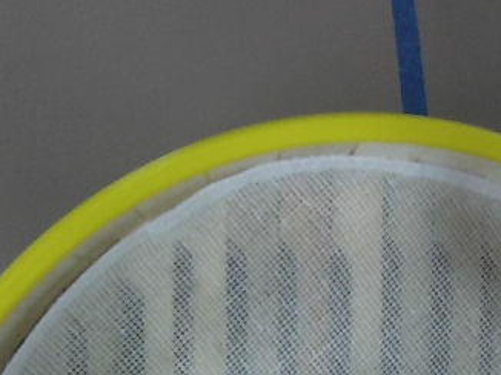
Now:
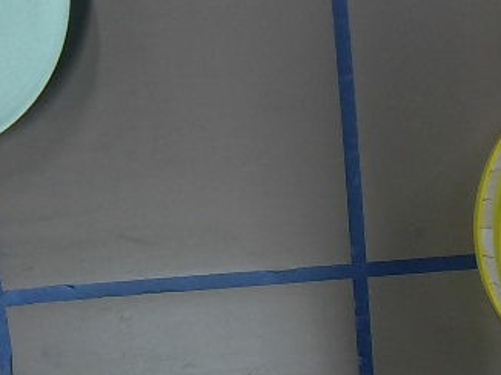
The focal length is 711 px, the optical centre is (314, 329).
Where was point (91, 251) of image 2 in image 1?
out of view
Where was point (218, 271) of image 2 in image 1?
out of view
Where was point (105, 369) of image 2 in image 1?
out of view
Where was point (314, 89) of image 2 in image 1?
out of view
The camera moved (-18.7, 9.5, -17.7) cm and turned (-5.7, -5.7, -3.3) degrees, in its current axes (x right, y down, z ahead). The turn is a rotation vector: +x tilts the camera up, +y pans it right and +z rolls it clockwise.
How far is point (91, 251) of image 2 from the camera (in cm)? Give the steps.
In image 1: out of view, so can't triangulate
Depth by eye ≈ 46.6 cm
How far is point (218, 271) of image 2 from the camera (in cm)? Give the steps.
In image 1: out of view, so can't triangulate
Depth by eye ≈ 46.8 cm
